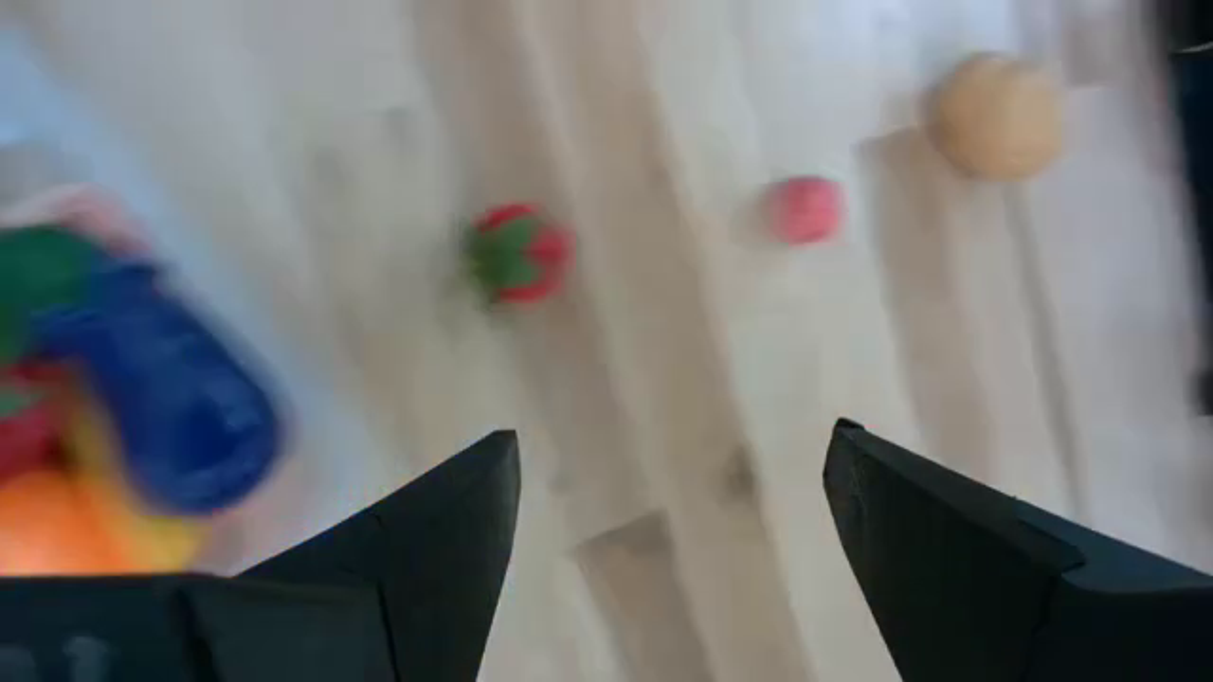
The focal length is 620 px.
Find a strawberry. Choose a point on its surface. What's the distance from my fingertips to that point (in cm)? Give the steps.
Where the fingertips would meet: at (669, 454), depth ≈ 11.0 cm
Strawberry: at (520, 249), depth ≈ 18.5 cm
Ahead = object depth − fingertip depth = 18.5 − 11.0 = 7.5 cm
Right of the fingertips ≈ -3.8 cm
Down from the fingertips ≈ -4.9 cm
Straight-line distance = √(ahead² + right² + down²) = √(7.5² + (-3.8)² + (-4.9)²) = 9.7 cm
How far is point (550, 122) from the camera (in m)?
0.214
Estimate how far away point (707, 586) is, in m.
0.243
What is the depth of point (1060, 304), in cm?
31.2
